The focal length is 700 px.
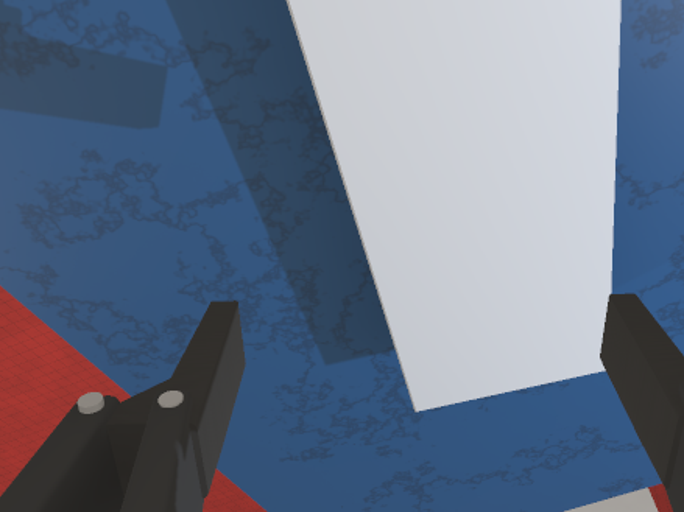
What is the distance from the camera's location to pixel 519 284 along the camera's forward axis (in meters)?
0.266

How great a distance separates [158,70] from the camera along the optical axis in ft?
0.786

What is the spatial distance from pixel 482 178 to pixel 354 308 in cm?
11.8

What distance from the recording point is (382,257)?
25.1cm

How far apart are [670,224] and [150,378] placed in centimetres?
25.6

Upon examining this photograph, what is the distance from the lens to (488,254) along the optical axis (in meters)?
0.254

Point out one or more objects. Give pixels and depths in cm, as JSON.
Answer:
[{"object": "box", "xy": [474, 161], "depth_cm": 22.4}]

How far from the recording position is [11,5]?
0.727 ft

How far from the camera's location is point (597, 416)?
1.341 feet

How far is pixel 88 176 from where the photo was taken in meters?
0.267

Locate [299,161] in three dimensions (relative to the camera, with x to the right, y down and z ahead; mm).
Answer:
(-16, -36, 268)

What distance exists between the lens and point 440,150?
0.220m

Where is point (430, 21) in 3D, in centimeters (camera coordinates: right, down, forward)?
(2.4, -6.5, 19.1)
